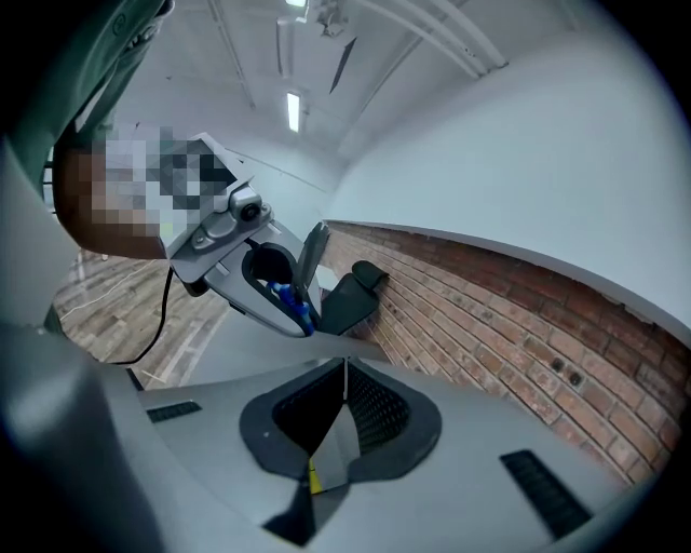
- viewer distance to point <416, 342>: 0.7 metres.
- farther target (point <342, 268>, point <382, 192>): Point <342, 268>.
- point <341, 280> depth estimate: 1.3 metres.
- farther of point <249, 270> and point <400, 321>: Point <400, 321>.
